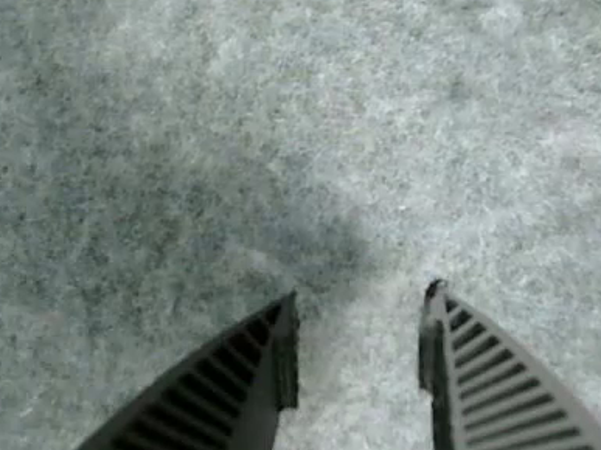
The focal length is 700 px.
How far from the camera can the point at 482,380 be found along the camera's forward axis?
0.099 metres

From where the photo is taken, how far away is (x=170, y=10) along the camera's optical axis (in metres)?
0.162

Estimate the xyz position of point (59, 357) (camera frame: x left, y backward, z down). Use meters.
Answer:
(0.054, -0.163, 0.030)

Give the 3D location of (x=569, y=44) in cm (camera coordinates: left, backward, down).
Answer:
(-5.7, -14.5, -3.8)

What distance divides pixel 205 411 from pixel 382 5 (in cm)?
9.7

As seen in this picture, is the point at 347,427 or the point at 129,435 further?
the point at 347,427

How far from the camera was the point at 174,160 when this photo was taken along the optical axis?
16.0 centimetres

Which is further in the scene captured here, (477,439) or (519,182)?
(519,182)

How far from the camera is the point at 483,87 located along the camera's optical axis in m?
0.148

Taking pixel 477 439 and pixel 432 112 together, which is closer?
pixel 477 439

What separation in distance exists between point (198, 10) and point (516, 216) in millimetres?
85

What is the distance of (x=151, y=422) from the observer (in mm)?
95

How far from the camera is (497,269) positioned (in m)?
0.146

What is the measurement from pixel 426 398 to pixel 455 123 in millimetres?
58

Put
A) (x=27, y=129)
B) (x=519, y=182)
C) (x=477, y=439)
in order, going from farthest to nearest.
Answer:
(x=27, y=129) → (x=519, y=182) → (x=477, y=439)

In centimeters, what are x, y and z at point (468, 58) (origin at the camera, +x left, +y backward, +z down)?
(-3.6, -14.9, -3.6)

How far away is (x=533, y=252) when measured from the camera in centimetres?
14.5

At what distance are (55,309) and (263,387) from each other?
71 mm

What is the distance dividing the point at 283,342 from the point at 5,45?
0.104 metres

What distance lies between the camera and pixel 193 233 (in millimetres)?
157

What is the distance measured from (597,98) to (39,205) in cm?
12.6

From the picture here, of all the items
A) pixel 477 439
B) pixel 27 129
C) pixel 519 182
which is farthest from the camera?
pixel 27 129

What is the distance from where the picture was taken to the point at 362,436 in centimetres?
14.7
